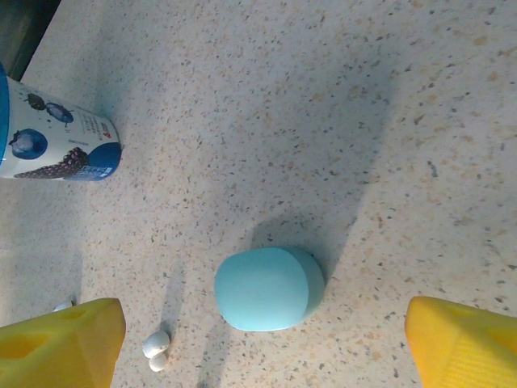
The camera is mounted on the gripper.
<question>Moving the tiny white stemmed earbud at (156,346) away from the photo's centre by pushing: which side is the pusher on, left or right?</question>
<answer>Right.</answer>
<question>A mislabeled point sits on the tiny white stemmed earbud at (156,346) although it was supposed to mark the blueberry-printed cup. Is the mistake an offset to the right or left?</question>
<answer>Right.</answer>
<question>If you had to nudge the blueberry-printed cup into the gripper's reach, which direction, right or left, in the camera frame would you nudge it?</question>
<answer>Right.</answer>
